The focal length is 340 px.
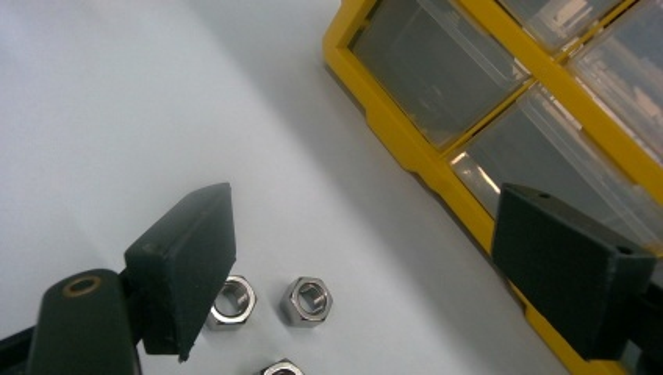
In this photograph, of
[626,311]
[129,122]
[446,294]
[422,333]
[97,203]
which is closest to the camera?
[626,311]

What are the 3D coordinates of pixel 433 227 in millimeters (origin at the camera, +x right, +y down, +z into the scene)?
(77, 30, 254)

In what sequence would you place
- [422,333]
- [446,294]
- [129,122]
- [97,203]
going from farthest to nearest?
[446,294]
[422,333]
[129,122]
[97,203]

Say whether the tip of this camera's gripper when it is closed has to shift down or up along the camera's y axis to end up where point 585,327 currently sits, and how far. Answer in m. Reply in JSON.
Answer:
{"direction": "down", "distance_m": 0.023}

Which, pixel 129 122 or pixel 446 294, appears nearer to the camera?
pixel 129 122

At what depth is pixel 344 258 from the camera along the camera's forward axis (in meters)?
0.20

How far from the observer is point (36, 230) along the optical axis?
0.13 meters

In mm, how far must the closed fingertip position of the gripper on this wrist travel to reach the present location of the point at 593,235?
63

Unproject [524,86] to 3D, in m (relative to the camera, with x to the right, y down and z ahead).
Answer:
(0.118, -0.061, 0.205)

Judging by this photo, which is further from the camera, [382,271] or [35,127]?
[382,271]

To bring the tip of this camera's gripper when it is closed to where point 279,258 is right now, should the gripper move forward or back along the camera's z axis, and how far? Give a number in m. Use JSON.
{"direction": "forward", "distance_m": 0.065}

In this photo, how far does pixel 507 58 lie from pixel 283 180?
0.15m

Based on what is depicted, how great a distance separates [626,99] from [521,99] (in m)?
0.05

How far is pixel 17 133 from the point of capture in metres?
0.14

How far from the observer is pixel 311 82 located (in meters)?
0.28

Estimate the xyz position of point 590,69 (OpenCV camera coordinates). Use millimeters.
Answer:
(145, -66, 189)

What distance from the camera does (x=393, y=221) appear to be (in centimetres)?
23.6

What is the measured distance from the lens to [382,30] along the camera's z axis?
0.26m

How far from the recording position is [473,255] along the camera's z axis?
25.9cm

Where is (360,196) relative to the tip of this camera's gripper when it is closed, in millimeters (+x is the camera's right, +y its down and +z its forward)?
(11, 0, 121)

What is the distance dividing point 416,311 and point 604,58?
0.18 m

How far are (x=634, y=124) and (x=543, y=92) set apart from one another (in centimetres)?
4.8

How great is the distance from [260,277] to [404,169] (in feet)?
0.50

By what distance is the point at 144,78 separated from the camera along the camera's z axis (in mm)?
194

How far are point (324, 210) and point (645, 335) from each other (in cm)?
16.1

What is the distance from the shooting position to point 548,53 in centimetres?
19.6

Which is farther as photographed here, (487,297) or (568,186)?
(487,297)
